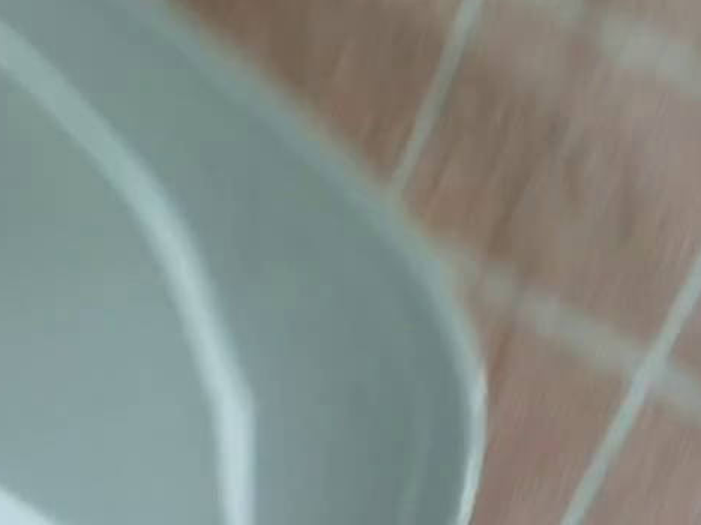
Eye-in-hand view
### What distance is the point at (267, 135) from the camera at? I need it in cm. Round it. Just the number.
22

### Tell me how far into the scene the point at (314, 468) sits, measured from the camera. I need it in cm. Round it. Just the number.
23

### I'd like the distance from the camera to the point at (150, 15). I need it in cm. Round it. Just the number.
22

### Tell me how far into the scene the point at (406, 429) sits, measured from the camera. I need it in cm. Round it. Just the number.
23

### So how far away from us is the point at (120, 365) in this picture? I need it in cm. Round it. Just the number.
23

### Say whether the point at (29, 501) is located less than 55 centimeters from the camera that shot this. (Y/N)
Y

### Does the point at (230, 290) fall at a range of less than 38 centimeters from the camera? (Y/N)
Y

